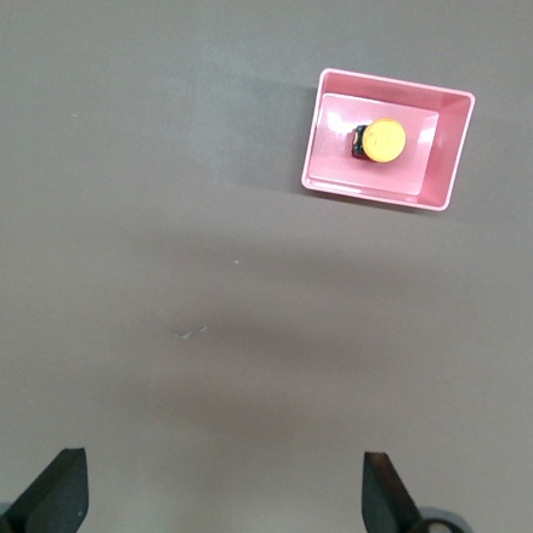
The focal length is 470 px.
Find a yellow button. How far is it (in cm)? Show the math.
Location: (385, 134)
Edges: (384, 118), (384, 162)
Apparent size = 162 − 118 = 44 px
Actual size ≈ 3.9 cm
Distance = focal length × actual size / apparent size = 470 × 3.9 / 44 = 41.7 cm
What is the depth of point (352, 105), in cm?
49.6
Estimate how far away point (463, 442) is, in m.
0.595
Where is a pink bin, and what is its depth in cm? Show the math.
Location: (434, 114)
Edges: (312, 127), (460, 153)
Apparent size = √((460 − 312)² + (153 − 127)²) = 150 px
Actual size ≈ 15.3 cm
Distance = focal length × actual size / apparent size = 470 × 15.3 / 150 = 47.9 cm
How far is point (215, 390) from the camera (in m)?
0.586
